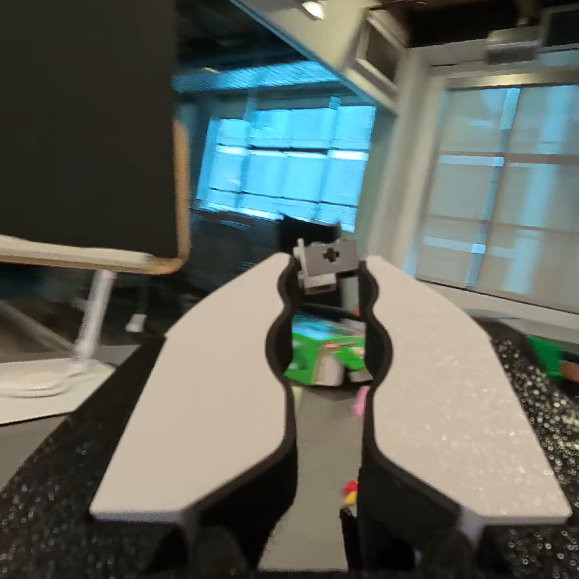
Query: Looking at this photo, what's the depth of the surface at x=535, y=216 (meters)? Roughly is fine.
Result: The camera is 4.11 meters from the surface at x=535, y=216.
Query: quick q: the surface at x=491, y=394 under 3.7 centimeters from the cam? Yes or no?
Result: No
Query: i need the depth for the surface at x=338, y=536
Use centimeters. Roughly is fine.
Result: I'd say 36 centimeters.
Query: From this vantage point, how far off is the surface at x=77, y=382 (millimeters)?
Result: Maybe 581 millimeters.
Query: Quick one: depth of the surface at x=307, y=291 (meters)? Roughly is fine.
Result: The camera is 0.13 meters from the surface at x=307, y=291.
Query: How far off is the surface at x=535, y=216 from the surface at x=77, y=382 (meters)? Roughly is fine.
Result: roughly 4.44 meters
